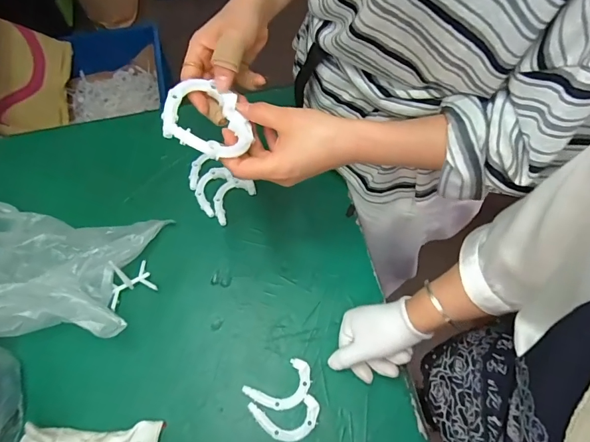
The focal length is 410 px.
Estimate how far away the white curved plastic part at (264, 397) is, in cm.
51.3
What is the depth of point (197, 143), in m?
0.393
